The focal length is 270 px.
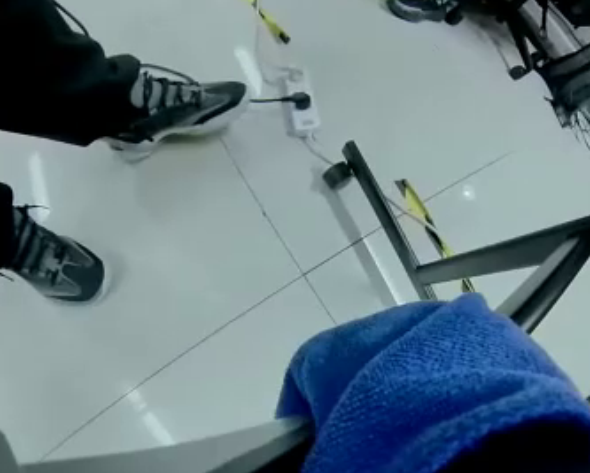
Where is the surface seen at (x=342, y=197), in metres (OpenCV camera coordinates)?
(0.093, -0.079, 0.535)

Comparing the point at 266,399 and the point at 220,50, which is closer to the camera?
the point at 266,399

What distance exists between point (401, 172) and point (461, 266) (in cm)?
32.3

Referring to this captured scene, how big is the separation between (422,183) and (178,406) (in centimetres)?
66.2

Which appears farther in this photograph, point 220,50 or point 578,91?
point 578,91

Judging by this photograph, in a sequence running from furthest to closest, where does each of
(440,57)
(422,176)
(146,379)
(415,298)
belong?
(440,57) > (422,176) > (415,298) > (146,379)

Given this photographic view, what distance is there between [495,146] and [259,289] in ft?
2.556

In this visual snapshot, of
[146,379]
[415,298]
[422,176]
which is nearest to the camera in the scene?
[146,379]

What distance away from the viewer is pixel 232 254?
479mm

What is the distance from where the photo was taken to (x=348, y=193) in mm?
539

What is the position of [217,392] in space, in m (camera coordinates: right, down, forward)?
(-0.141, 0.250, 0.409)

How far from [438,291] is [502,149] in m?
0.539

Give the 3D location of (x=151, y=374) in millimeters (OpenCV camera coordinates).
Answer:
(-250, 216, 408)

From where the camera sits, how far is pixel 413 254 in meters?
0.424

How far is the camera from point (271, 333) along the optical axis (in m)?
0.447

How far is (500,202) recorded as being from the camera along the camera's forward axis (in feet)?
1.990

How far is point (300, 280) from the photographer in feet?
1.571

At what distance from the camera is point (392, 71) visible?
0.665 m

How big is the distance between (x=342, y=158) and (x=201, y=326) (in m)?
0.419

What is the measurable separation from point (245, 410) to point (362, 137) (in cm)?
59.1

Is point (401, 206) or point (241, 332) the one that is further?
point (401, 206)

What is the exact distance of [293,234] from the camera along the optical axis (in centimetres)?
50.1

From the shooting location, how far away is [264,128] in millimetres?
556
